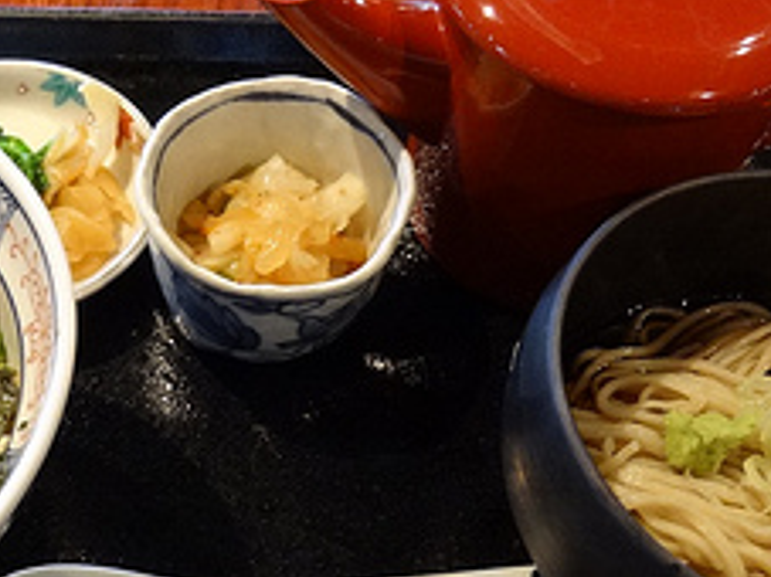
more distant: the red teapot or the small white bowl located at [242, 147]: The small white bowl.
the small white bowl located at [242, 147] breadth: 71 millimeters.
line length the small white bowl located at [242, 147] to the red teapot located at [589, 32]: 108 millimeters.
